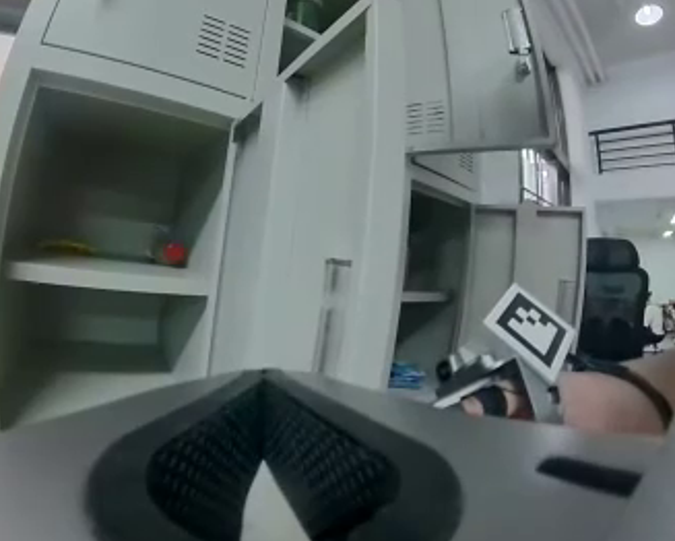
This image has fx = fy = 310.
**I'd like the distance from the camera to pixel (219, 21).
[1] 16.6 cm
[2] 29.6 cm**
2

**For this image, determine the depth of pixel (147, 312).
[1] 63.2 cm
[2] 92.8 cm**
1

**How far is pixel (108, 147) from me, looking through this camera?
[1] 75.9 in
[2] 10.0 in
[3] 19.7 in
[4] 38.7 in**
3

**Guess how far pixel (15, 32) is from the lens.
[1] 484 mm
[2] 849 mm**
1

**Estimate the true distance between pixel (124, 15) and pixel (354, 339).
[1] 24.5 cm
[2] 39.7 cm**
2

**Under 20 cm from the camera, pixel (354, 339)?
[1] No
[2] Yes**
2

